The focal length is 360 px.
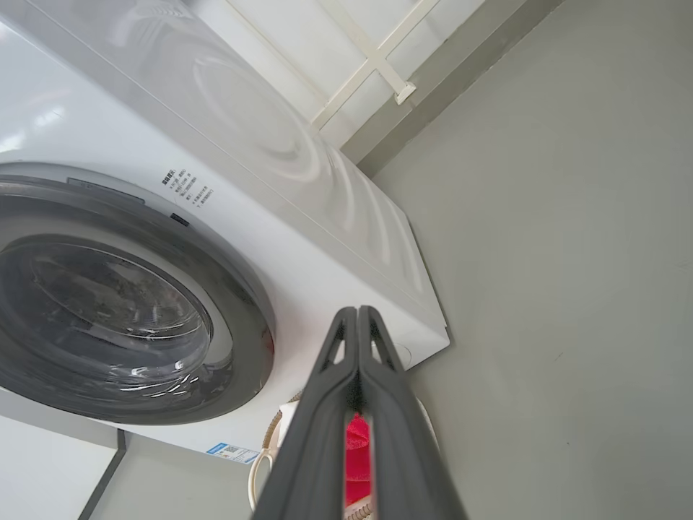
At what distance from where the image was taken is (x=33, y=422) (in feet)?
4.746

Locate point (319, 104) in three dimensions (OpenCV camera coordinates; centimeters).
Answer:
(-9.2, -53.1, 121.0)

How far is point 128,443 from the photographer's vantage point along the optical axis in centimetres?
162.5

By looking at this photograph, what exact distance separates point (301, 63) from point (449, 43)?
18.79 inches

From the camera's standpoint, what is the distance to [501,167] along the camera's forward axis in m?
0.738

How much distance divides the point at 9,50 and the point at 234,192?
0.739 feet

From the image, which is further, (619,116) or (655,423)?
(619,116)

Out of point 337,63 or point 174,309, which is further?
point 337,63

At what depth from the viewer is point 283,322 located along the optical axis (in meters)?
0.521

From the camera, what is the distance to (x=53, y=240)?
38.3 cm

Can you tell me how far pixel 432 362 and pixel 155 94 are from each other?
551 millimetres

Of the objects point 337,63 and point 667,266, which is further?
point 337,63

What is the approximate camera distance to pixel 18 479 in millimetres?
1402

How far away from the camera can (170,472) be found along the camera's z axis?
3.769ft

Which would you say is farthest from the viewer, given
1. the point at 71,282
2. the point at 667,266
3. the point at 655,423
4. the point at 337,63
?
the point at 337,63

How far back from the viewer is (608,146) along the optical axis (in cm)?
56.9

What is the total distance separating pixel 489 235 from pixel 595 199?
17.7 centimetres

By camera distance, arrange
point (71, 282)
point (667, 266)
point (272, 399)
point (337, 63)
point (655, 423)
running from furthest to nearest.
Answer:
point (337, 63) > point (272, 399) > point (71, 282) > point (667, 266) > point (655, 423)

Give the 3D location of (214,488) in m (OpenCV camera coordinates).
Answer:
(-0.343, 0.596, 0.914)

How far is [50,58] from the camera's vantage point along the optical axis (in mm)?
302

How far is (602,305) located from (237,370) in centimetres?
50.6

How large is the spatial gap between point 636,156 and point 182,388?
0.789 meters

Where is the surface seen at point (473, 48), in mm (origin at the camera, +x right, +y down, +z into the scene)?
(357, -592, 984)
